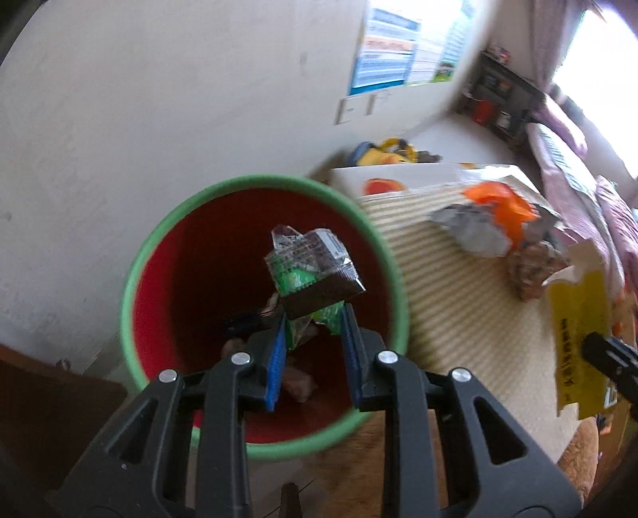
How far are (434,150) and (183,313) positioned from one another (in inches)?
58.02

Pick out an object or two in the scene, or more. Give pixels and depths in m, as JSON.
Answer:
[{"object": "white box", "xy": [399, 179], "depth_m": 0.317}]

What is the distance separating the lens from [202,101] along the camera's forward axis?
0.31 metres

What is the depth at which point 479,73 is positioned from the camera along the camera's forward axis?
1473 mm

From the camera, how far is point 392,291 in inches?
7.66

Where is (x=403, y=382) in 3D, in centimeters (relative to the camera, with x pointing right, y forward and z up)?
(2.5, 6.1, -3.9)

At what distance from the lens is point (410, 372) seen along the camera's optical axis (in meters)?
0.07

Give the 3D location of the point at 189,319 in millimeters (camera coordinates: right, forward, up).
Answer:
(-160, 269, -86)

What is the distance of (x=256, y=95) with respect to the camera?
0.38 metres

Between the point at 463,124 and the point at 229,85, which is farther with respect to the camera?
the point at 463,124

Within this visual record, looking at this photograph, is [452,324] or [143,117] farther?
[143,117]

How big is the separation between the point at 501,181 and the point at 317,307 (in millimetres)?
494

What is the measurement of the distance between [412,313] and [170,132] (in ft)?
1.35

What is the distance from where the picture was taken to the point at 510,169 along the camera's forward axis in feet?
1.40

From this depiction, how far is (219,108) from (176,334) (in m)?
0.36

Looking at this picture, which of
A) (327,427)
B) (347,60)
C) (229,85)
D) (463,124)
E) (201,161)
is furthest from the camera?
(463,124)

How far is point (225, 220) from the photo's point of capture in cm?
24.9

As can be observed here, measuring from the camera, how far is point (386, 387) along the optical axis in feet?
0.21
